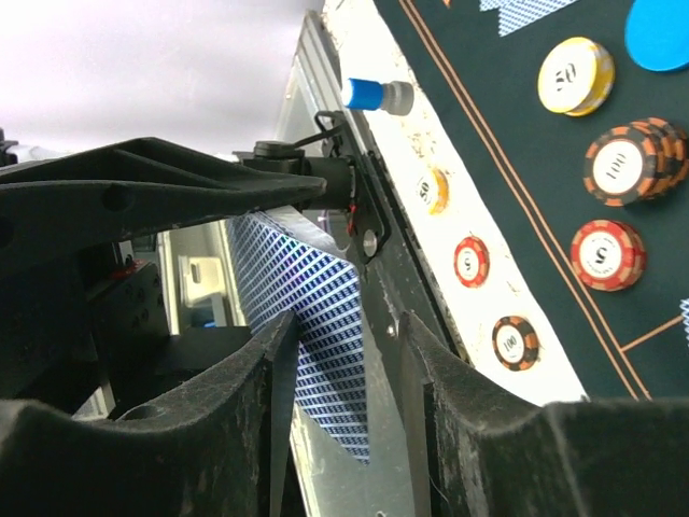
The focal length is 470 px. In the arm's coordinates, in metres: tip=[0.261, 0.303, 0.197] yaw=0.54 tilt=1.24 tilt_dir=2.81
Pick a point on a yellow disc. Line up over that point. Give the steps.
Yellow disc: at (566, 75)
Going straight down, the gripper lands at: (680, 284)
Offset right in the picture ≈ -0.056 m
Offset up in the picture ≈ 0.117 m
Picture right, in the arm's axes = (cos(yaw), sin(yaw)) = (cos(0.54), sin(0.54)) = (0.858, 0.514)
Picture up, in the arm's axes = (-sin(yaw), cos(yaw)) = (-0.514, 0.858)
Move = offset right × picture right + offset up × picture up = -0.056 × (0.858, 0.514) + 0.117 × (-0.514, 0.858) = (-0.108, 0.072) m
New position = tip + move = (0.261, 0.303) + (-0.108, 0.072) = (0.153, 0.375) m
Distance to move = √((-0.108)² + 0.072²) = 0.130 m
Lined up already (within 0.02 m)? 0.130 ≥ 0.02, so no
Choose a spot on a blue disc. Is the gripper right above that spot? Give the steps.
Blue disc: at (678, 29)
Going straight down, the gripper lands at: (680, 284)
Offset right in the picture ≈ 0.001 m
Offset up in the picture ≈ 0.124 m
Picture right, in the arm's axes = (cos(yaw), sin(yaw)) = (cos(0.54), sin(0.54)) = (0.858, 0.514)
Picture up, in the arm's axes = (-sin(yaw), cos(yaw)) = (-0.514, 0.858)
Move = offset right × picture right + offset up × picture up = 0.001 × (0.858, 0.514) + 0.124 × (-0.514, 0.858) = (-0.063, 0.107) m
New position = tip + move = (0.261, 0.303) + (-0.063, 0.107) = (0.198, 0.410) m
Distance to move = √((-0.063)² + 0.107²) = 0.124 m
Lined up (within 0.02 m)? 0.124 ≥ 0.02, so no
